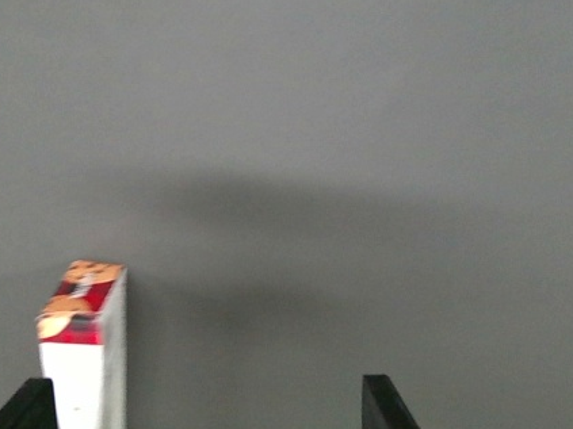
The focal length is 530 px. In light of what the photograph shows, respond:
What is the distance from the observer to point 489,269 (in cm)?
41.8

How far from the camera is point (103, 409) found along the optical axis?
35.8 centimetres

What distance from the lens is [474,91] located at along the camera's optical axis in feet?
1.222

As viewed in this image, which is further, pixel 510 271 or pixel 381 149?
pixel 510 271

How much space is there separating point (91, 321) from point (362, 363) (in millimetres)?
226

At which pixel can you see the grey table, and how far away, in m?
[348,83], 0.366 m

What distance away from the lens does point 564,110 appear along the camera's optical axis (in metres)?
0.380

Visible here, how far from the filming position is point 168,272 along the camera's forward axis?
1.332 ft

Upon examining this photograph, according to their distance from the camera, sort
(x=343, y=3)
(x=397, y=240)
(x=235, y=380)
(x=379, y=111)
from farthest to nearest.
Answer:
(x=235, y=380) > (x=397, y=240) > (x=379, y=111) > (x=343, y=3)

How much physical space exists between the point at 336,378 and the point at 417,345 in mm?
72

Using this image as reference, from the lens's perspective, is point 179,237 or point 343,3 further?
point 179,237

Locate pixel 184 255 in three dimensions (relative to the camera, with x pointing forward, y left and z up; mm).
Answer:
(402, 79, -31)

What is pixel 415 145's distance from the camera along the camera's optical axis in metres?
0.383

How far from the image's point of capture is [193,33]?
1.147 ft

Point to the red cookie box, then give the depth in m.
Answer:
(83, 391), 0.338 m

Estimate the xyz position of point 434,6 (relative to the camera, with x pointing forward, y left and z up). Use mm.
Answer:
(353, -97, 138)

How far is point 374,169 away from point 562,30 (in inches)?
5.99

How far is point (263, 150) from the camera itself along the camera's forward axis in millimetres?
379

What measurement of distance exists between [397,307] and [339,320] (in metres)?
0.047
